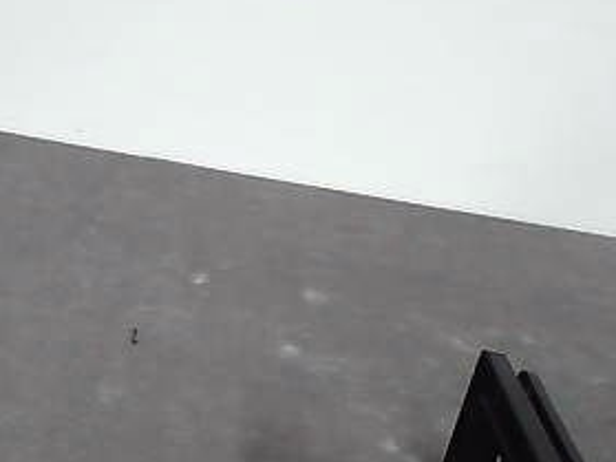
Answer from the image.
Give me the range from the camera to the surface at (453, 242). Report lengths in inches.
About 26.8 in
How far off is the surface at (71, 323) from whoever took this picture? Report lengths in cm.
About 46.5 cm
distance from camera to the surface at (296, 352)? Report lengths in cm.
About 48.5 cm
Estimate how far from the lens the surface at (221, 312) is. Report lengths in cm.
About 51.0 cm
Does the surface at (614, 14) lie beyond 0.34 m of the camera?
Yes
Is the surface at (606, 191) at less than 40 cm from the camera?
No
